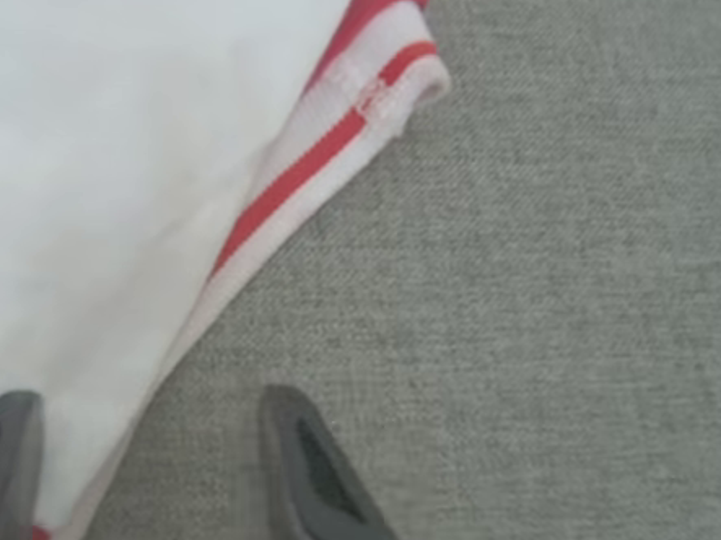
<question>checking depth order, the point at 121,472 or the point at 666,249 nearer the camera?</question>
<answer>The point at 121,472</answer>
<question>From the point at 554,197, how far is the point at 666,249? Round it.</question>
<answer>2 cm</answer>
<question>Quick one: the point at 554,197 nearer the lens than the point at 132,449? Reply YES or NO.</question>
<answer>NO</answer>
